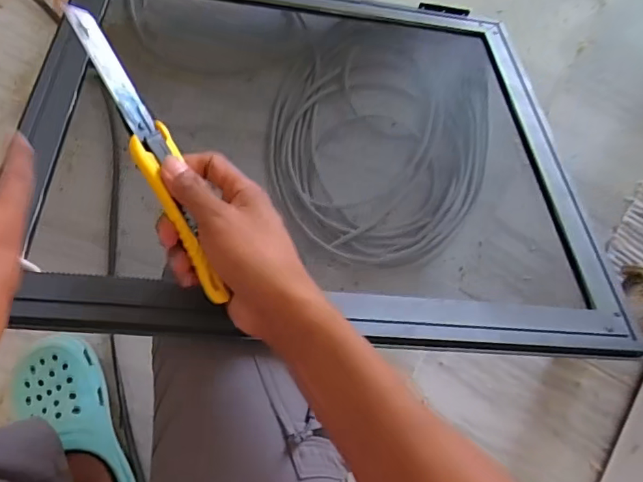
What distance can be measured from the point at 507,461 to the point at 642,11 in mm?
739

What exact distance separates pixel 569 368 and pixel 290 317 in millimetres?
567

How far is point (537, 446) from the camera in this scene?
722mm

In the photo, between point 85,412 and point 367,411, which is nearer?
point 367,411

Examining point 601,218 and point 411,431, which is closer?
point 411,431

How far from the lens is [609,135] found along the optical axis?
27.92 inches

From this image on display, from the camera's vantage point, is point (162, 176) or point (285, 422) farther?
point (285, 422)

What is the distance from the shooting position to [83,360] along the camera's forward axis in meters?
0.59

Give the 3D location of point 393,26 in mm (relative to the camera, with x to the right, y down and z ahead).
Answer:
(97, -292, 685)

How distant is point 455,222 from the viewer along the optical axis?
27.33 inches

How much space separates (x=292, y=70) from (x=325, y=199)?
18.2cm

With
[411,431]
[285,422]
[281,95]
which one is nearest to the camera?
[411,431]

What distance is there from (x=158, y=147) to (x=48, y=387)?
405 millimetres

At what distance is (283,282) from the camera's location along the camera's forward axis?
0.956 feet

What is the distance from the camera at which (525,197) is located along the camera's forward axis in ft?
2.32

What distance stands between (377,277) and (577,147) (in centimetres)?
34.3

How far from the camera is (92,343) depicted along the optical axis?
0.62 meters

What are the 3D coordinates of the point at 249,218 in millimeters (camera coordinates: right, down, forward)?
(-44, -14, 303)

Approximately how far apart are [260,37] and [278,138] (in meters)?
0.15

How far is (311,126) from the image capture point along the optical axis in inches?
26.60

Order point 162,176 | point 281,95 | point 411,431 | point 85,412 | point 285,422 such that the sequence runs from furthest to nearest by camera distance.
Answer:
1. point 281,95
2. point 85,412
3. point 285,422
4. point 162,176
5. point 411,431

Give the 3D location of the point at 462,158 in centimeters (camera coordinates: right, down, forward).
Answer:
(19.3, -11.3, 69.6)

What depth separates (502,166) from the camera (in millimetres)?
701
